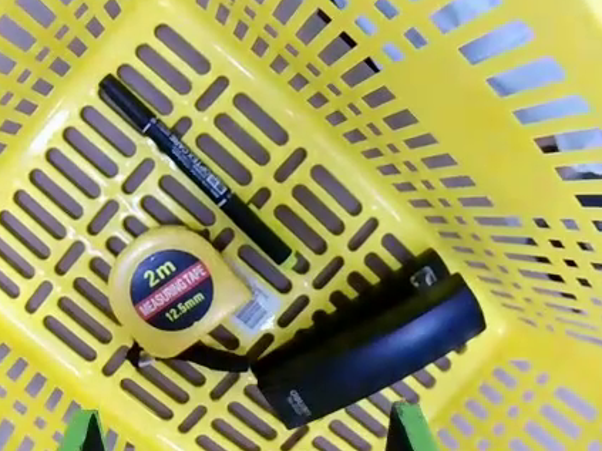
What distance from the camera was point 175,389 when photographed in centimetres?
26.7

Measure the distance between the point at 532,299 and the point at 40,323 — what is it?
254 millimetres

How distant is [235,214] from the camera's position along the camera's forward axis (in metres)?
0.251

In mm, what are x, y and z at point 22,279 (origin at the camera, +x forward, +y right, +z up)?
(242, -145, -27)

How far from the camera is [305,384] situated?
23.5 centimetres

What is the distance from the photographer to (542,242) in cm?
18.9

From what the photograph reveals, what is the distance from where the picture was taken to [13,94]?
19.1cm

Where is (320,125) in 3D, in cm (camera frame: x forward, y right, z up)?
(25.8, 1.0, 5.0)

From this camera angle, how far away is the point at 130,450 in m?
0.243

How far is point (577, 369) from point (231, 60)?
0.782ft

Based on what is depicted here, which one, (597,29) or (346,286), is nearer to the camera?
(597,29)

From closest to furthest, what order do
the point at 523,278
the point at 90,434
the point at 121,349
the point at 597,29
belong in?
the point at 597,29 < the point at 90,434 < the point at 523,278 < the point at 121,349

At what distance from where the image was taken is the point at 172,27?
244mm

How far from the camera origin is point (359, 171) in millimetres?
267

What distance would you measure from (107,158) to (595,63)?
21.9 centimetres
